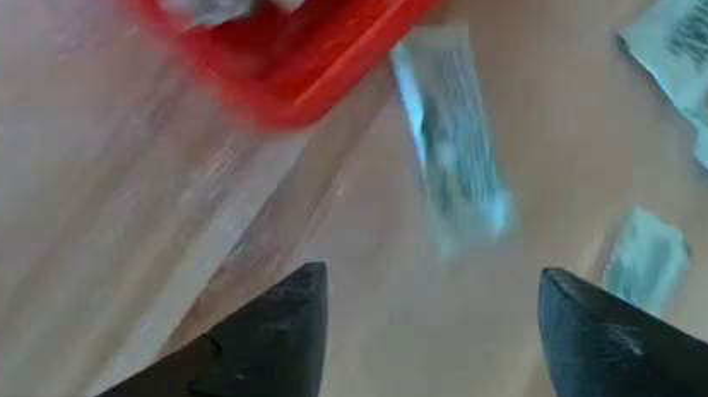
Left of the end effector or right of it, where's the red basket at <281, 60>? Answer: Left
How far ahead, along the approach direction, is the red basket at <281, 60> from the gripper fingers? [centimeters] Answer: Approximately 3.9 centimeters
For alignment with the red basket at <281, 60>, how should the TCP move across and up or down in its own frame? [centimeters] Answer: Left: 3.6 centimeters, up: 4.2 centimeters
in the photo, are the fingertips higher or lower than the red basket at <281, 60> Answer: Lower
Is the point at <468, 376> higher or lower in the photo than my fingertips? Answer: Lower
